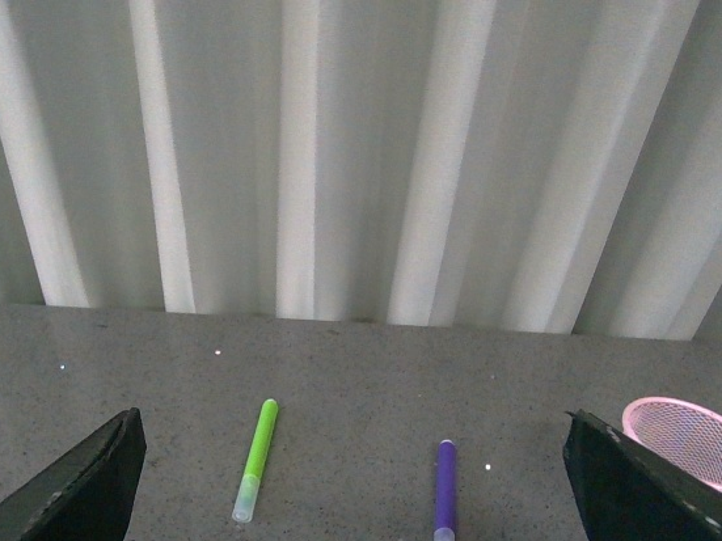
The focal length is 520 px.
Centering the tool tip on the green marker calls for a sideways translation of 53mm to the left.
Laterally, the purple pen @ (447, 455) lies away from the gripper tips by 122mm to the right.
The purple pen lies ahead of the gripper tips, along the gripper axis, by 270mm.
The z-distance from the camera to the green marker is 428mm.
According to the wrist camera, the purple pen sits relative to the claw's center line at 269mm down.
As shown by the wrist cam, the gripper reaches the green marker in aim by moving down.
